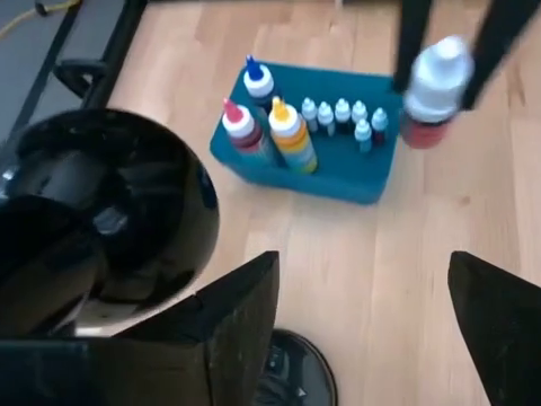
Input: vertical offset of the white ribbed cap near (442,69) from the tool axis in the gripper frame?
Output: Up: 5.7 centimeters.
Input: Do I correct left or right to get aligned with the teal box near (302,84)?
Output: Left.
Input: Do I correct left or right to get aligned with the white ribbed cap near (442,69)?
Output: Right.
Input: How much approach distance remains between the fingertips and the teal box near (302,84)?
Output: 32.6 centimeters.
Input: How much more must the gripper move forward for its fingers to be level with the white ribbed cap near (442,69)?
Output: 0.8 centimeters.
